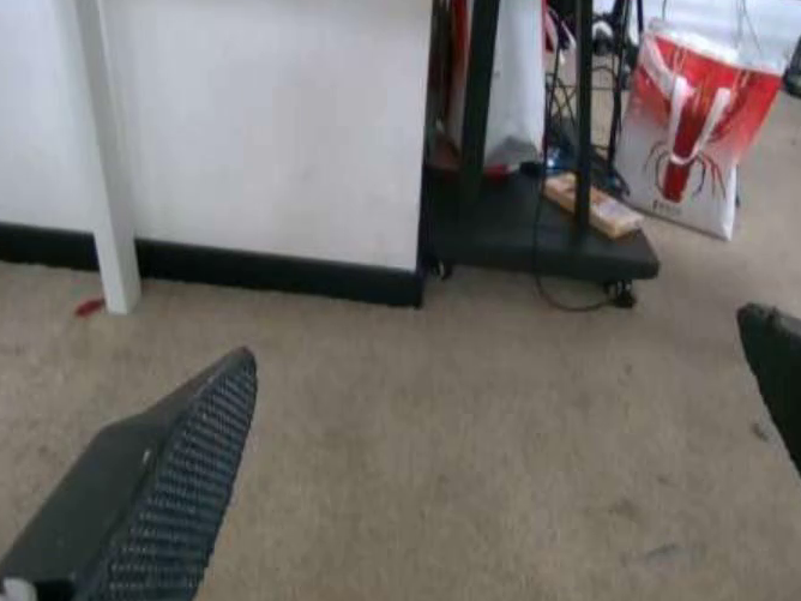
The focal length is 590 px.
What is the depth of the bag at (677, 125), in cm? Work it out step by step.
Actual size ≈ 25.6 cm
Edges: (628, 109), (747, 148)
Size in the image = √((747 − 628)² + (148 − 109)²) = 125 px
Distance = focal length × actual size / size in the image = 590 × 25.6 / 125 = 120.8 cm
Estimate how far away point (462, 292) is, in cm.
100.0
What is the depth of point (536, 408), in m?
0.800
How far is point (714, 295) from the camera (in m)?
1.113
